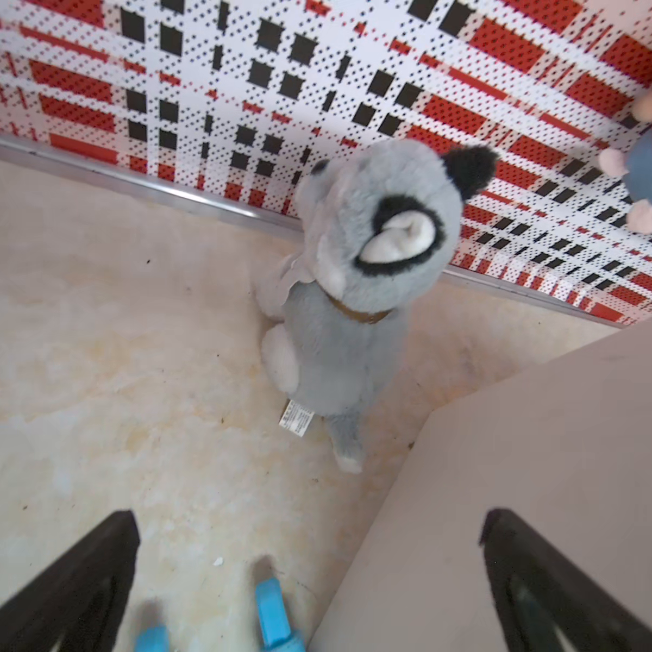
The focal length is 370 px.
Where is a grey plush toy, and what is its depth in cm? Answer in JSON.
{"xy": [381, 202], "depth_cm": 21.3}
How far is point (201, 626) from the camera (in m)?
0.266
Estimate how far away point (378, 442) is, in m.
0.380
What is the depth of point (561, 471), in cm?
20.1
